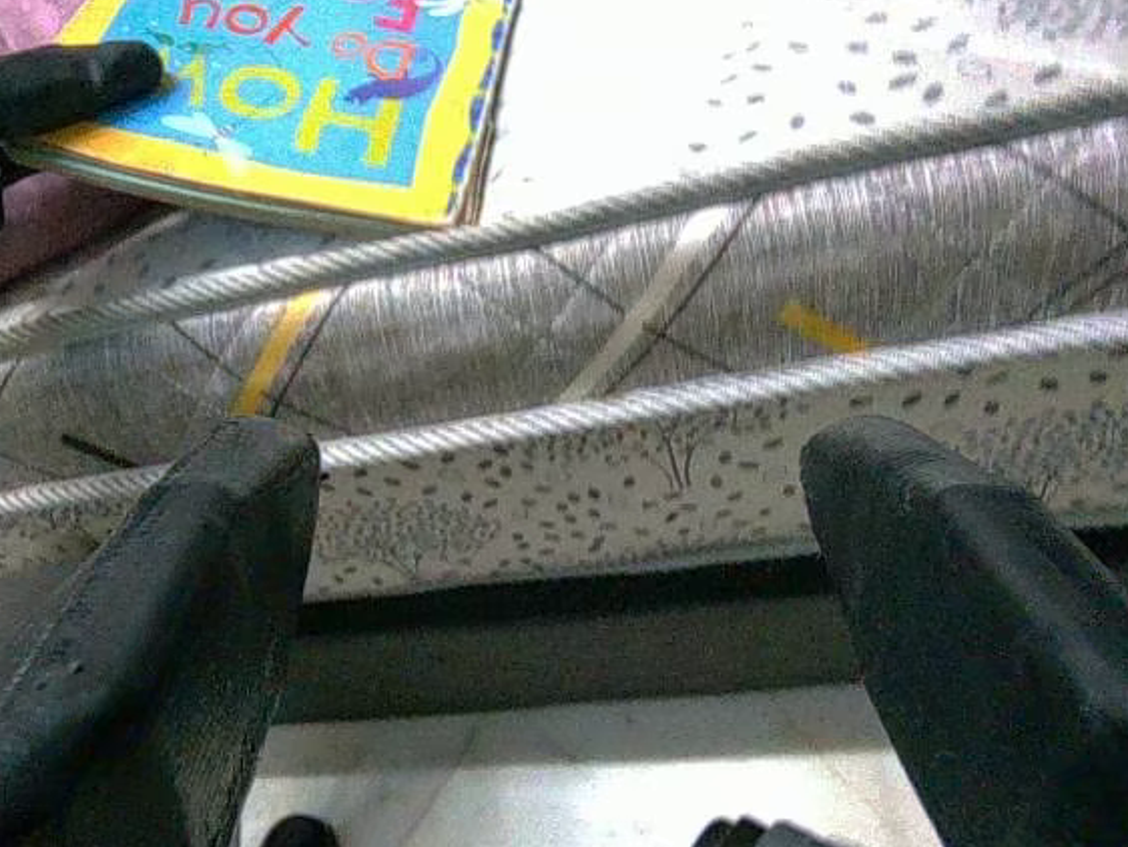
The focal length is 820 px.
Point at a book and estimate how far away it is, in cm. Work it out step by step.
Location: (336, 51)
Opposite edges: (66, 24), (489, 109)
Size in pixels = √((489 − 66)² + (109 − 24)²) = 431 px
Real size ≈ 17.6 cm
Distance = focal length × real size ÷ size in pixels = 820 × 17.6 ÷ 431 = 33.5 cm
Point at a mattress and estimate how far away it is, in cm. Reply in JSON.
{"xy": [821, 171], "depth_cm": 25.7}
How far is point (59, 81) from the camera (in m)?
0.278
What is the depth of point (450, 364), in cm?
30.0
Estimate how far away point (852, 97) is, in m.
0.273
